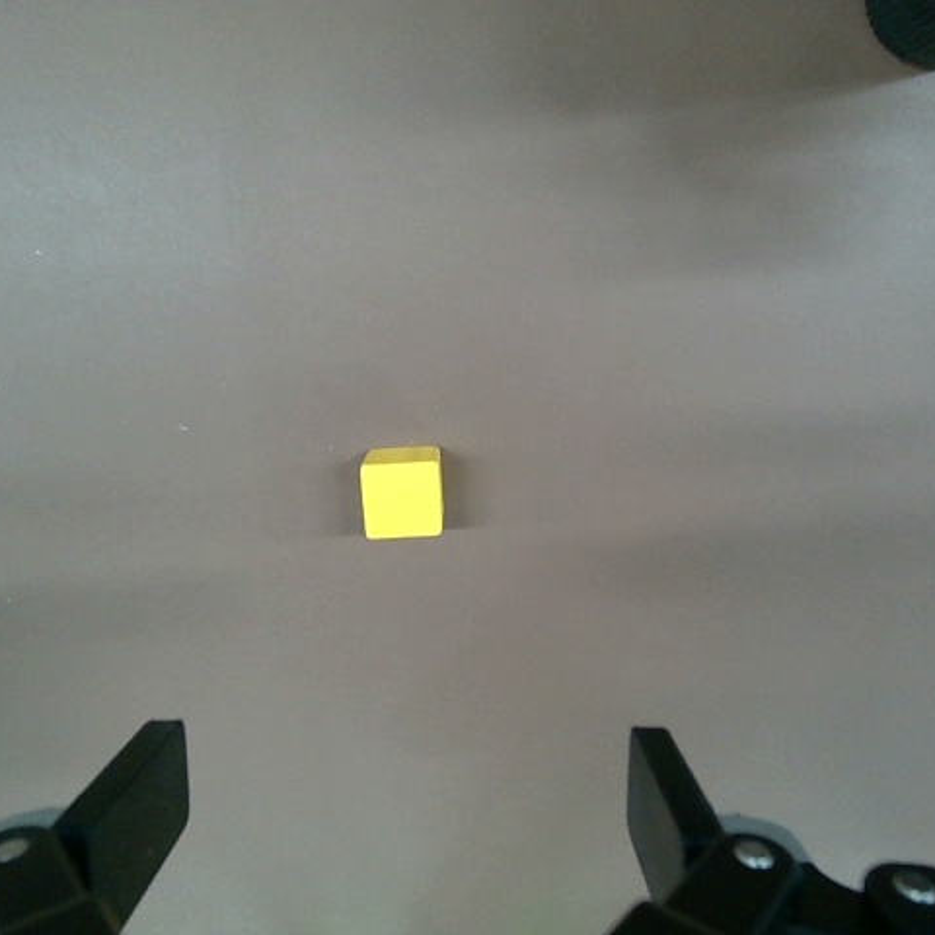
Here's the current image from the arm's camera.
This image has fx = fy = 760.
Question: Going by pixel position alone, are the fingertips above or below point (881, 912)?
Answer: above

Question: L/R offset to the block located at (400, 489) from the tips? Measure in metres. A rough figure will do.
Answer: 0.03 metres left

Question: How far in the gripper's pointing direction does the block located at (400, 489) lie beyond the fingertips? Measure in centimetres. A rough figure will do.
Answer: 32 centimetres

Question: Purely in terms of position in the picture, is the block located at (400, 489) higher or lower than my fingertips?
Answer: higher

